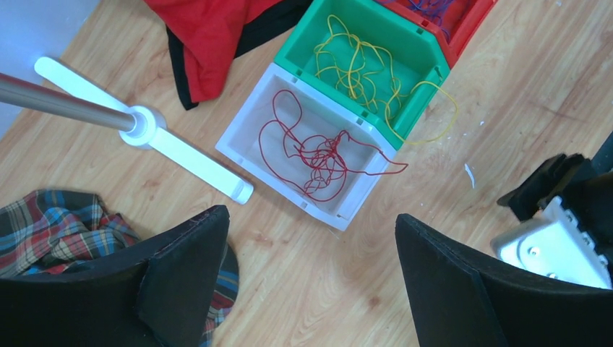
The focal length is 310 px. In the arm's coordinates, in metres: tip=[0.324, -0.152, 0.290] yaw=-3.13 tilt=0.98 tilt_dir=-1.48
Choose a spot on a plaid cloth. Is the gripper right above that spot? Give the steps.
Plaid cloth: at (60, 230)
Going straight down, the gripper lands at: (335, 211)
Offset right in the image ~ -0.356 m
Offset up in the image ~ -0.034 m
Image right, in the arm's axes = (cos(yaw), sin(yaw)) = (cos(-3.13), sin(-3.13)) = (-1.000, -0.012)
Image up, in the arm's axes = (-sin(yaw), cos(yaw)) = (0.012, -1.000)
Move = offset right * image right + offset up * image up = -0.356 * (-1.000, -0.012) + (-0.034) * (0.012, -1.000) = (0.356, 0.038) m
Goal = tip + move = (0.324, -0.152) + (0.356, 0.038) = (0.680, -0.114) m
Length of the move = sqrt(0.356**2 + 0.038**2) = 0.358 m
Lined up (within 0.02 m)? 0.358 >= 0.02, so no
